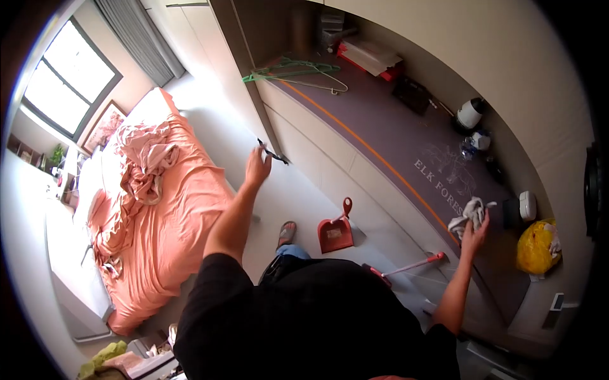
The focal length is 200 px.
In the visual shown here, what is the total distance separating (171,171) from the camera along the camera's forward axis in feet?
3.62

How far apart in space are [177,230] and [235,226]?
2.787ft

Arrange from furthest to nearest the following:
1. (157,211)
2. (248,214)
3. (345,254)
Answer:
(345,254) > (157,211) > (248,214)

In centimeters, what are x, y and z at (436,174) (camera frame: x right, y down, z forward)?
(44.1, -5.7, 52.8)

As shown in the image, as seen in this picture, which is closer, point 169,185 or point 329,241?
point 169,185

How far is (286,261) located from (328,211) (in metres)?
1.21

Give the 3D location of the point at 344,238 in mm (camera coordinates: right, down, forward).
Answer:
(313, 342, 1379)

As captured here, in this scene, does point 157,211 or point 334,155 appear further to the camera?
point 157,211

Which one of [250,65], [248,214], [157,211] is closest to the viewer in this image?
[248,214]

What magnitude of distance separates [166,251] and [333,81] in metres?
1.30

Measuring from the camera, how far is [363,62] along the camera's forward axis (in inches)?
23.00

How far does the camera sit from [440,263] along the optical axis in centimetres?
57.7

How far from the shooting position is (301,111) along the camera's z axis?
672mm

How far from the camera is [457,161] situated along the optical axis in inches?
20.96

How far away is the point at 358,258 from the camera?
133.9cm

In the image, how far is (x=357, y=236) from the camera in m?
1.38

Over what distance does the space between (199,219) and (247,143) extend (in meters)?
0.91

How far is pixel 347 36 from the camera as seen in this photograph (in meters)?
0.61

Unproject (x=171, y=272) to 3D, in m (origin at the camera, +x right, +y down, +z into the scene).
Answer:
(-0.812, 0.507, 0.943)

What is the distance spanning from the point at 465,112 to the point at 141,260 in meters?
1.95

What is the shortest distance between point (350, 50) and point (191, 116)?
1.87 metres

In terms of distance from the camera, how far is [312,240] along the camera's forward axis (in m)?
1.49

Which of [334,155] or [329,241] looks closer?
[334,155]
